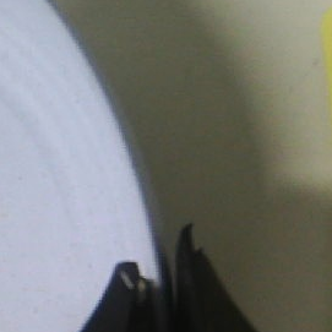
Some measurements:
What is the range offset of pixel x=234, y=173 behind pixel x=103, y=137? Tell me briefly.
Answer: Roughly 0.031 metres farther from the camera.
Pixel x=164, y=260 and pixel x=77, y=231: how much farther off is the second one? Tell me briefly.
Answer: Looks like 0.041 metres.
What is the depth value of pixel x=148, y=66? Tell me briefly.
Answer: I'd estimate 0.188 metres.
